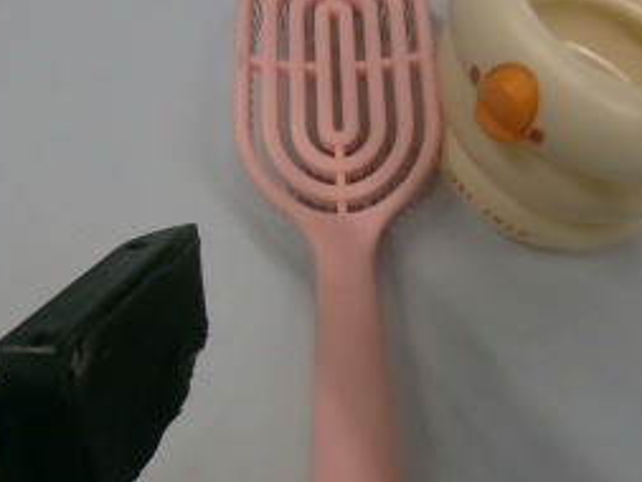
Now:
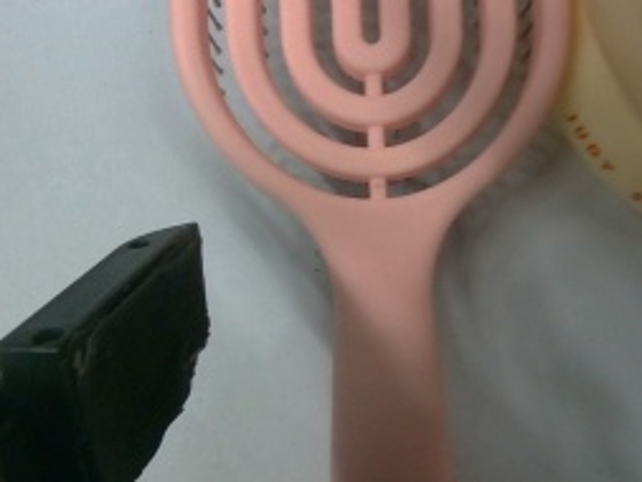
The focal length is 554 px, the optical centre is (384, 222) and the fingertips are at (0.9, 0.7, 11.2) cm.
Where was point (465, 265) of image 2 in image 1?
[395, 270]
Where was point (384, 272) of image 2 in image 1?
[346, 256]
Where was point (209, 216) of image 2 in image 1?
[235, 238]
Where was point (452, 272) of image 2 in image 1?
[388, 273]
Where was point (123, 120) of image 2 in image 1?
[184, 181]
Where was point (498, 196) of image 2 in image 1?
[414, 225]
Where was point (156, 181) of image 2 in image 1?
[204, 218]
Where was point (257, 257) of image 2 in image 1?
[266, 264]
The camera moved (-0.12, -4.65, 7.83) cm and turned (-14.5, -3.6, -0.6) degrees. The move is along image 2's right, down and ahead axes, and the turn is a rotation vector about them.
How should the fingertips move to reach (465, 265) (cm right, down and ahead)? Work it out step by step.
Match in image 1: (395, 270)
Lens distortion: small
Corrected for the turn = (395, 270) rotated by (14.5, 3.6, 0.6) degrees = (431, 129)
Shift in y = 129 - 265 = -136 px
Pixels from centre = 129 - 222 = -93 px
Depth = (focal length × move down - pixels from centre × move ahead) / shift = (554 × (-4.65) - (-93) × 7.83) / (-136) = (-2576.1 - (-728.19)) / (-136) = -1847.91 / (-136) = 13.6 cm
Right of the camera = (x - centre x) × depth / focal length = (465 - 384) × 13.6 / 554 = 2.0 cm
Down from the camera = (y - centre y) × depth / focal length = (265 - 222) × 13.6 / 554 = 1.1 cm
Offset = (right, down, depth) - fingertips = (2.0, 1.1, 13.6) - (0.9, 0.7, 11.2) = (1.1, 0.4, 2.4) cm
Is that point where the fingertips would close? no
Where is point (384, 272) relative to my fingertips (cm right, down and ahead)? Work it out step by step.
Match in image 1: (346, 256)
Lens distortion: small
Corrected for the turn = (346, 256) rotated by (14.5, 3.6, 0.6) degrees = (381, 114)
Shift in y = 114 - 272 = -158 px
Pixels from centre = 114 - 222 = -108 px
Depth = (focal length × move down - pixels from centre × move ahead) / shift = (554 × (-4.65) - (-108) × 7.83) / (-158) = (-2576.1 - (-845.64)) / (-158) = -1730.46 / (-158) = 11.0 cm
Right of the camera = (x - centre x) × depth / focal length = (384 - 384) × 11.0 / 554 = 0.0 cm
Down from the camera = (y - centre y) × depth / focal length = (272 - 222) × 11.0 / 554 = 1.0 cm
Offset = (right, down, depth) - fingertips = (0.0, 1.0, 11.0) - (0.9, 0.7, 11.2) = (-0.9, 0.3, -0.2) cm
Is that point where the fingertips would close? yes
